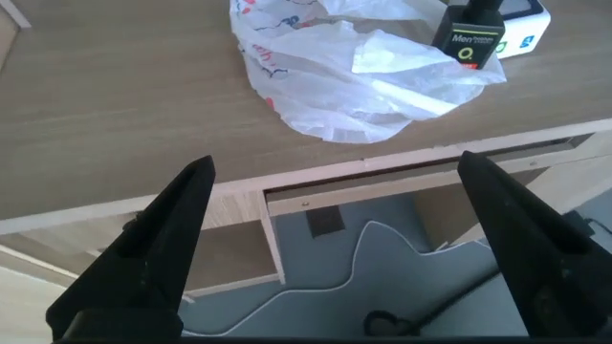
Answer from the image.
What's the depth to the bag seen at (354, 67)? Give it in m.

Looks like 0.308m.

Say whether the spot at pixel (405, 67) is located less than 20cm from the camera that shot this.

no

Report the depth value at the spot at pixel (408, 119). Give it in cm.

Somewhere near 36.6cm.

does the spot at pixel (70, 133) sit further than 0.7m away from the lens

no

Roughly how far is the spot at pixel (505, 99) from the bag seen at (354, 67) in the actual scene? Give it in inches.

Estimated: 9.1in.

